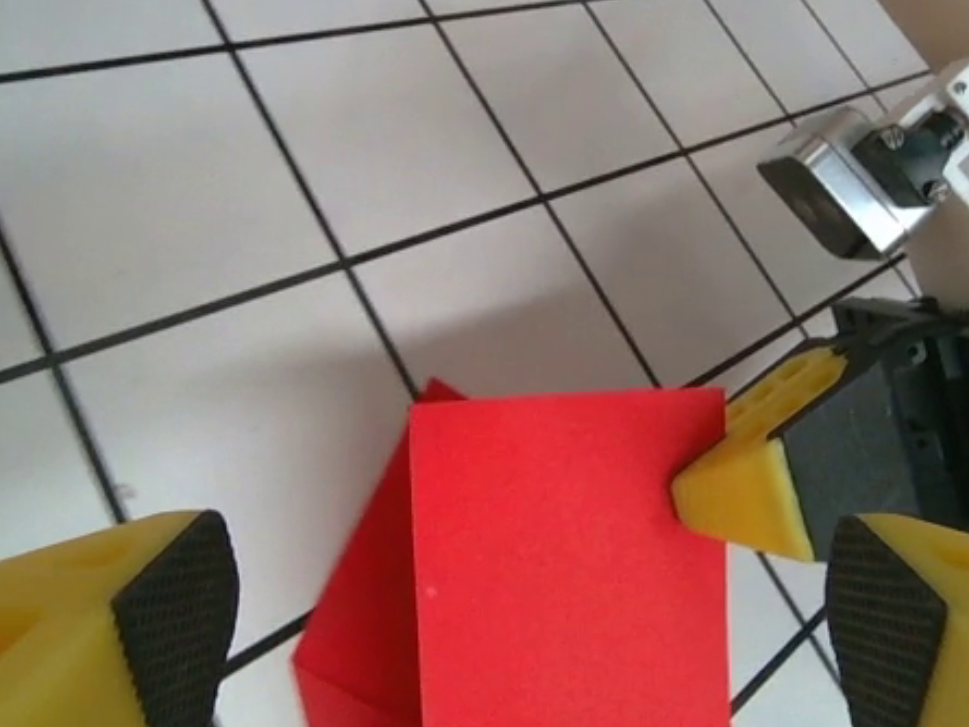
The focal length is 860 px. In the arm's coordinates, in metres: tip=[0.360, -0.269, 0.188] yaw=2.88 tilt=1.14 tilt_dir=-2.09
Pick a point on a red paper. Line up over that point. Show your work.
Red paper: pixel (519, 604)
Spot straight below the gripper: (198, 717)
Offset right in the image: about 0.067 m
Offset up in the image: about 0.026 m
Image right, in the arm's axes = (cos(yaw), sin(yaw)) = (cos(2.88), sin(2.88)) = (-0.966, 0.259)
Image up, in the arm's axes = (-sin(yaw), cos(yaw)) = (-0.259, -0.966)
Move = offset right * image right + offset up * image up = 0.067 * (-0.966, 0.259) + 0.026 * (-0.259, -0.966) = (-0.071, -0.008) m
Goal = tip + move = (0.360, -0.269) + (-0.071, -0.008) = (0.289, -0.277) m
Distance to move = sqrt((-0.071)^2 + (-0.008)^2) = 0.071 m
Lined up to begin with (within 0.02 m)? 0.071 >= 0.02, so no
